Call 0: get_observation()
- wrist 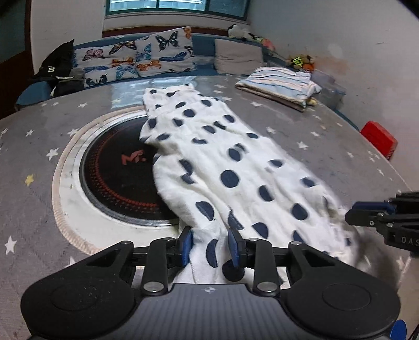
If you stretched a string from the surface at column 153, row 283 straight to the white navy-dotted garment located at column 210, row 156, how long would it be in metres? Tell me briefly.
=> 0.165 meters or so.
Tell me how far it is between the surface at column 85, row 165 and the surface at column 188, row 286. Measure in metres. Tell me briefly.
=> Estimated: 0.231 meters.
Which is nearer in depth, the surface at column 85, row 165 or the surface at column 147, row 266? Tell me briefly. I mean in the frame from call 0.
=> The surface at column 147, row 266 is nearer.
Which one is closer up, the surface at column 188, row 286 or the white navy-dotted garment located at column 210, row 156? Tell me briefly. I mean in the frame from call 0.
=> I'd say the surface at column 188, row 286.
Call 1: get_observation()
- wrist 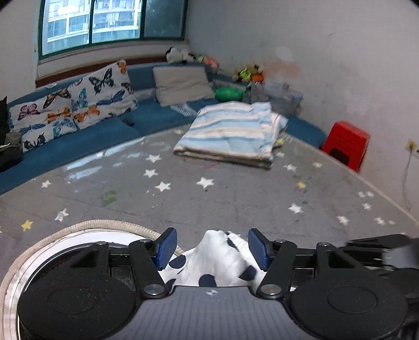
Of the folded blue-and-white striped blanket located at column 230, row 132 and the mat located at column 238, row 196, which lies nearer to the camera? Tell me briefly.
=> The mat sits closer.
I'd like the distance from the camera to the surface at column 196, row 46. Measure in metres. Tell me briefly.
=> About 2.409 meters from the camera.
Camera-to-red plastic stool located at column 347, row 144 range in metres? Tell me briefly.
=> I'd say 1.159 meters.
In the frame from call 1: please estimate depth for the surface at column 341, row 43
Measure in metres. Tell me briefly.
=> 1.122 meters.
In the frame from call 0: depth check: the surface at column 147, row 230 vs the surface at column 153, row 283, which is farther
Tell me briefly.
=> My answer is the surface at column 147, row 230.
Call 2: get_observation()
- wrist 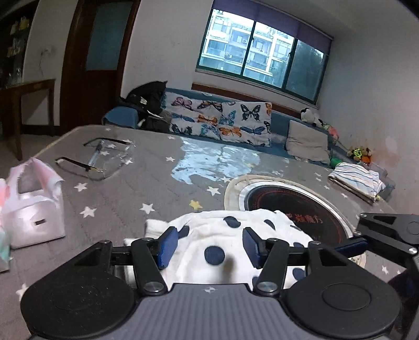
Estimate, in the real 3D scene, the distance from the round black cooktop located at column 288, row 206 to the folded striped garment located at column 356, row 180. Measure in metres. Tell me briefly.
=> Close to 0.391 meters.
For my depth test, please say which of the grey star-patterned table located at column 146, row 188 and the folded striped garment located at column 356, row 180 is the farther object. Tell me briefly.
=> The folded striped garment is the farther one.
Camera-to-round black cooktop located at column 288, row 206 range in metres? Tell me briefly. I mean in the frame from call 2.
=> 0.373 meters, roughly.
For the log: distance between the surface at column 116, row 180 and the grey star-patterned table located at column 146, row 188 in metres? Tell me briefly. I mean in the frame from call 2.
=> Roughly 0.058 meters in a straight line.
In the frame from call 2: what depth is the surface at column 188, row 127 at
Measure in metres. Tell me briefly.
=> Around 1.675 meters.
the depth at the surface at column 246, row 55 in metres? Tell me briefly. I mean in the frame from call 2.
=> It's about 2.349 meters away.
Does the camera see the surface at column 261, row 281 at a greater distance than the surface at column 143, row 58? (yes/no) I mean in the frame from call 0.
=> No
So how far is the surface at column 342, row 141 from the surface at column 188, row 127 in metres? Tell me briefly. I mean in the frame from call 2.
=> ~2.047 meters
